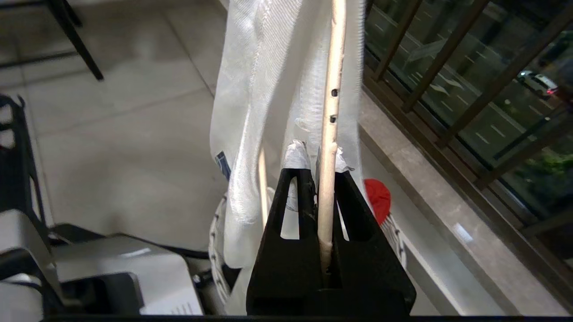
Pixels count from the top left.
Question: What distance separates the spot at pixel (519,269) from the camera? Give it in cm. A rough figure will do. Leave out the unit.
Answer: 62

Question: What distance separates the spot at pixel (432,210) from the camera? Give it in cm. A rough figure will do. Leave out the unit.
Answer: 68

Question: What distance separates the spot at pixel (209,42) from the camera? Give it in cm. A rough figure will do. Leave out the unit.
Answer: 132

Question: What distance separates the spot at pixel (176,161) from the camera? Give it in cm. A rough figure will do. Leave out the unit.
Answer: 97

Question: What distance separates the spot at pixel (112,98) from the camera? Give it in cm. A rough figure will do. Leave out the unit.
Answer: 107

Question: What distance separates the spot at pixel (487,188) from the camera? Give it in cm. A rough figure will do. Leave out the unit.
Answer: 66

